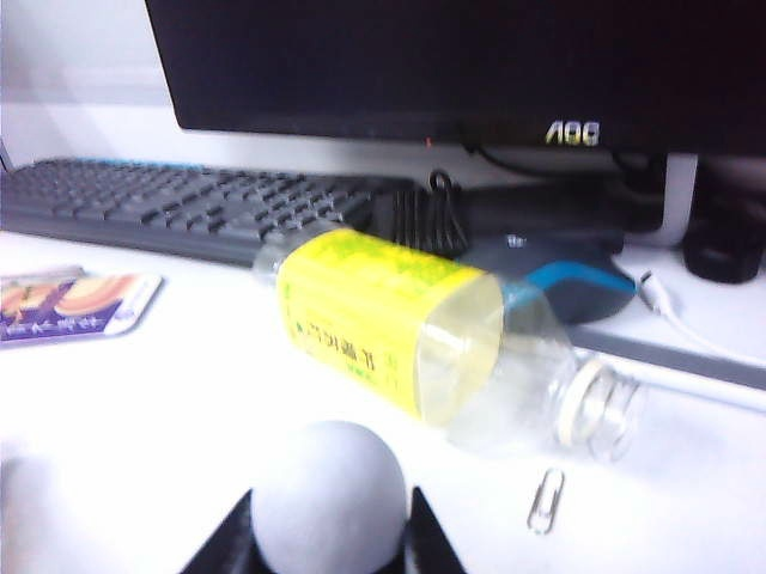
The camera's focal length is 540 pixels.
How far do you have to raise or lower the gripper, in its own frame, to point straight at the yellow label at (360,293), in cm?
3.4 centimetres down
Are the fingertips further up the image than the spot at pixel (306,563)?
yes
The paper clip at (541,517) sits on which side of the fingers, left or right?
right
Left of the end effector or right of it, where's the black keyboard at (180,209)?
left
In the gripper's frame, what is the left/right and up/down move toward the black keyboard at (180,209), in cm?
15.1 centimetres left, 8.1 centimetres down
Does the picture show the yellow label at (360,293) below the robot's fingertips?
no
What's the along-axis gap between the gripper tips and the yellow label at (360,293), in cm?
12.1 centimetres
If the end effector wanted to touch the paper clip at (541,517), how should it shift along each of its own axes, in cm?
5.8 centimetres right, 8.0 centimetres down, 5.4 centimetres forward
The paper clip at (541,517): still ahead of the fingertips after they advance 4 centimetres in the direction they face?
yes
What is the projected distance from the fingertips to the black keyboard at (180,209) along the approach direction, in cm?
30.5 centimetres
